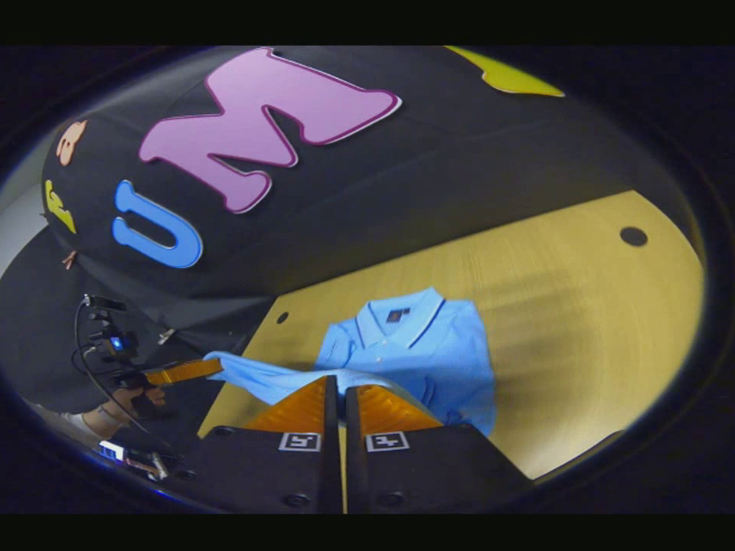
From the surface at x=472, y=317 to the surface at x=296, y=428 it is 31 cm.
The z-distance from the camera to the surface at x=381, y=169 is 38 cm.
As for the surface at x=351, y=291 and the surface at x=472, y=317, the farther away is the surface at x=351, y=291.
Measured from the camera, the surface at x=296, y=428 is 7 cm away.
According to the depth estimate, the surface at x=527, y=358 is 24 cm from the camera.
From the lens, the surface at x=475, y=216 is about 44 cm away.
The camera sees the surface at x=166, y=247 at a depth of 46 cm.
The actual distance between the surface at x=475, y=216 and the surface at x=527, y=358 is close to 32 cm.
